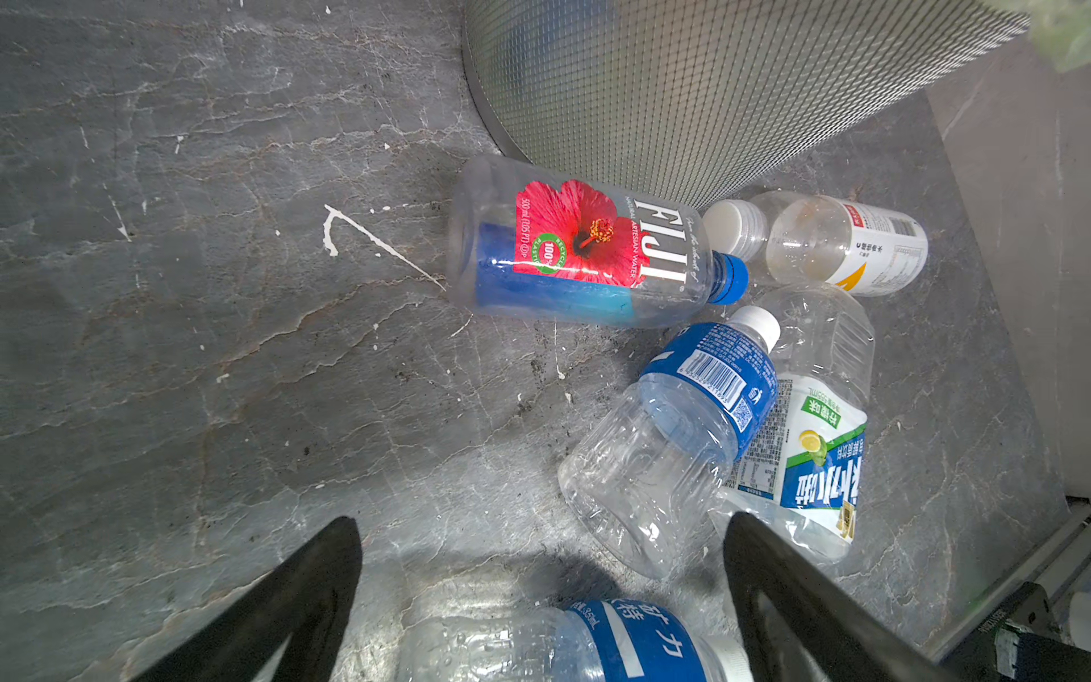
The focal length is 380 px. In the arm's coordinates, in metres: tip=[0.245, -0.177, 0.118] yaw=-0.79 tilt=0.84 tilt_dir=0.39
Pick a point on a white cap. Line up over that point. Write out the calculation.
White cap: at (752, 316)
Where the gripper would land: (460, 496)
Gap right in the image: about 0.164 m
Gap up in the image: about 0.094 m
Image right, in the arm's axes = (cos(yaw), sin(yaw)) = (cos(-0.79), sin(-0.79)) = (0.704, -0.710)
Image up, in the arm's axes = (-sin(yaw), cos(yaw)) = (0.710, 0.704)
Move = gap right * image right + gap up * image up = 0.164 * (0.704, -0.710) + 0.094 * (0.710, 0.704) = (0.182, -0.050) m
Goal = tip + move = (0.245, -0.177) + (0.182, -0.050) = (0.427, -0.227) m
Distance to move = sqrt(0.182^2 + (-0.050)^2) = 0.189 m
Lined up before the move (within 0.02 m)? 0.189 >= 0.02, so no
